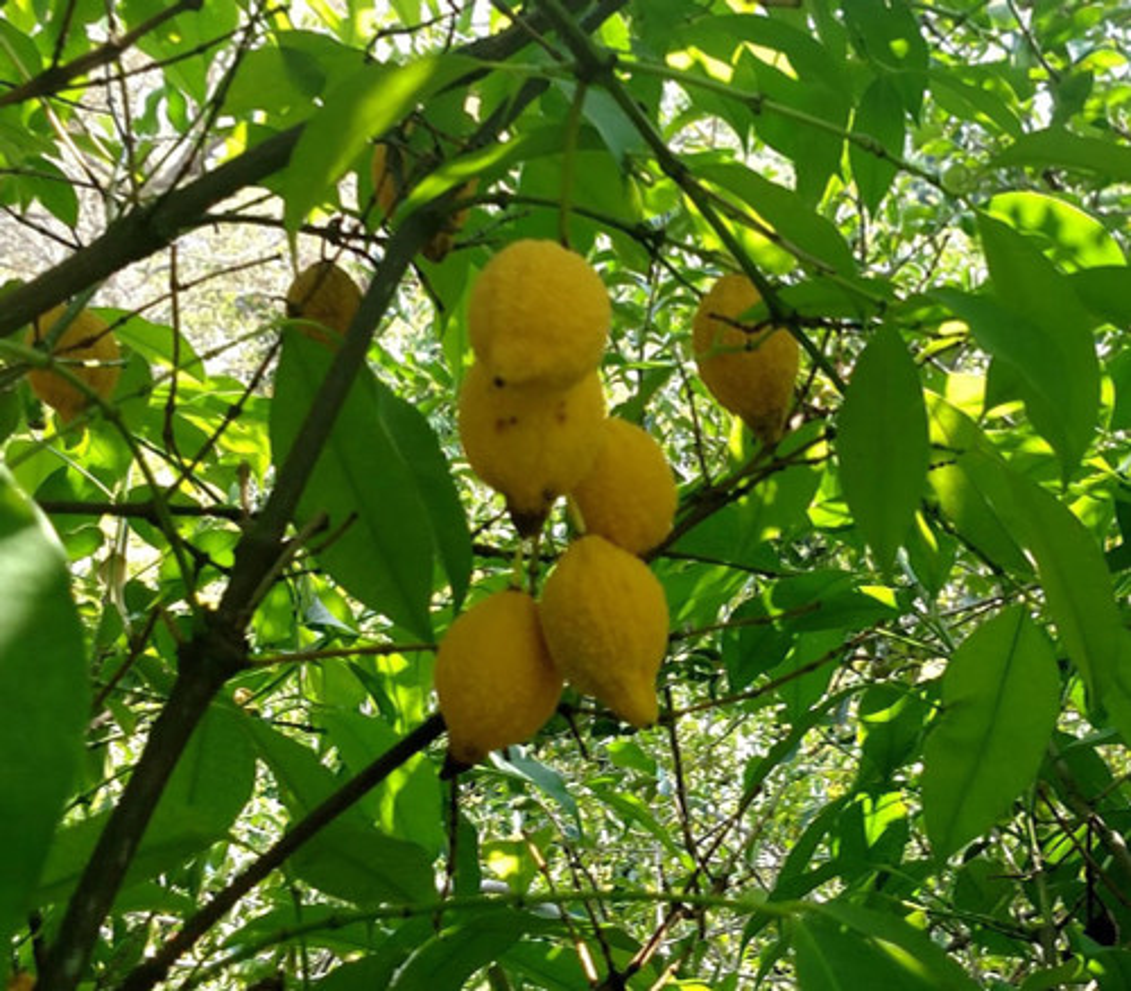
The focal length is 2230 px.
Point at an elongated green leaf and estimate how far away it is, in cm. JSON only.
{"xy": [360, 492], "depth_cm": 81.4}
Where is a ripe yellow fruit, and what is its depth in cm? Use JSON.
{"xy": [607, 625], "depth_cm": 70.0}
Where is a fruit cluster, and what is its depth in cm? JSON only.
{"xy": [555, 462], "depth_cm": 70.0}
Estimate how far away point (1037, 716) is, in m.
0.890
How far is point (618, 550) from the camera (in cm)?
72.5
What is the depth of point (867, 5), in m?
1.046
